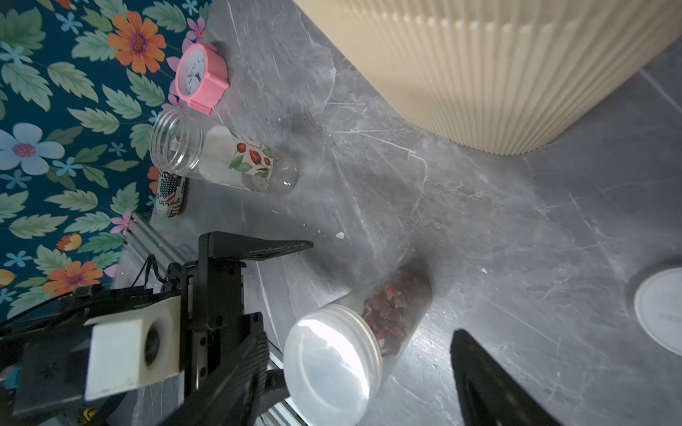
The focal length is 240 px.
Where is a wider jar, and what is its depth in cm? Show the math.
Position in the image: (200, 149)
Edges: (216, 182), (232, 130)
Size in the image = sqrt((232 - 216)**2 + (182 - 130)**2) = 54 px
Actual size ~ 6.1 cm
Depth = focal length * actual size / size in the image = 240 * 6.1 / 54 = 27.1 cm
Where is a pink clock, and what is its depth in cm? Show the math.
Position in the image: (202, 83)
Edges: (184, 100), (217, 54)
Size in the image = sqrt((217 - 184)**2 + (100 - 54)**2) = 57 px
Actual size ~ 10.5 cm
Depth = focal length * actual size / size in the image = 240 * 10.5 / 57 = 44.2 cm
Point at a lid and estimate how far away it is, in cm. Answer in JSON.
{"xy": [332, 354], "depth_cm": 12.9}
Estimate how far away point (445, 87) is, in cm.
14.2
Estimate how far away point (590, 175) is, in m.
0.22
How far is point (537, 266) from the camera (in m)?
0.23
